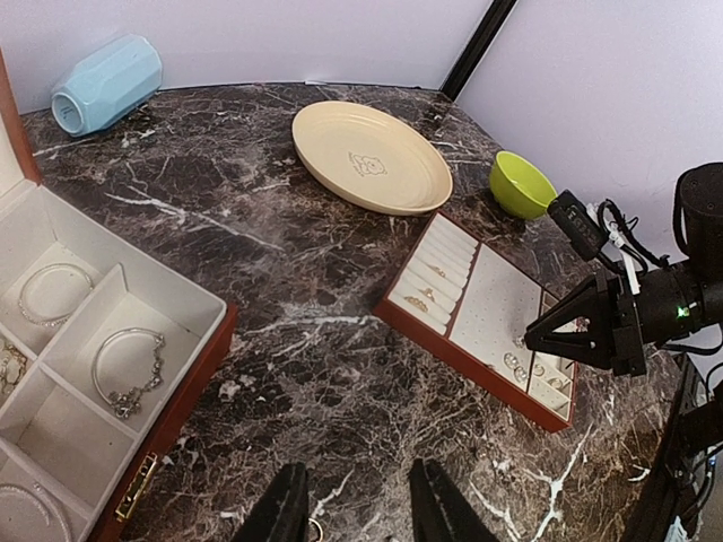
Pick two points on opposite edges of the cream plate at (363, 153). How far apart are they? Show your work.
Actual size ≈ 19.7 cm
Edge pixels: (295, 117), (446, 200)
Apparent size = √((446 − 295)² + (200 − 117)²) = 172 px
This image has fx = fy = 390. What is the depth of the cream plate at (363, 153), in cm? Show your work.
Depth = focal length × actual size / apparent size = 390 × 19.7 / 172 = 44.7 cm
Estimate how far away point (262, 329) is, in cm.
27.7
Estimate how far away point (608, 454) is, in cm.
32.0
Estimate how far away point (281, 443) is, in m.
0.232
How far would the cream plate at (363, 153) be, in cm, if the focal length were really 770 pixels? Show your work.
Depth = focal length × actual size / apparent size = 770 × 19.7 / 172 = 88.2 cm
